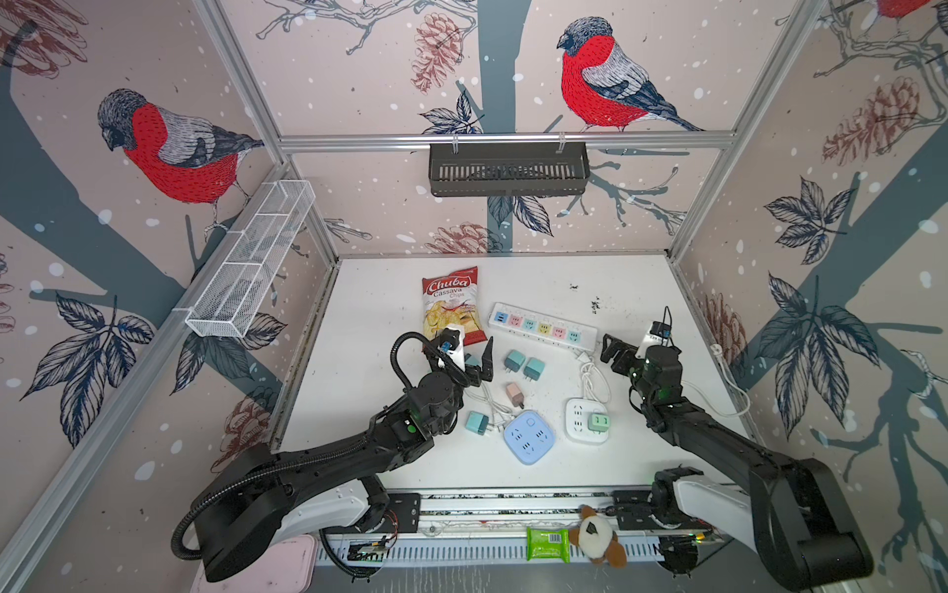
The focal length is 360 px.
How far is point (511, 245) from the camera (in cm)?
125.8
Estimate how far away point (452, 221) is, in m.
1.183
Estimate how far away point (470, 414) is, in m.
0.874
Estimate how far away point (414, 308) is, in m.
1.094
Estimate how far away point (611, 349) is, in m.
0.808
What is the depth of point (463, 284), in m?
1.084
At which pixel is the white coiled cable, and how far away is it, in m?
(499, 413), 0.858 m
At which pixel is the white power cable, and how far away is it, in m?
(717, 348), 1.020 m
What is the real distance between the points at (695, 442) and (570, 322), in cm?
48.4
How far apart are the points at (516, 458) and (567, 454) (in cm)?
11.9
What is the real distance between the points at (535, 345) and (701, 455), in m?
0.483
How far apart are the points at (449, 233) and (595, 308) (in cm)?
53.5
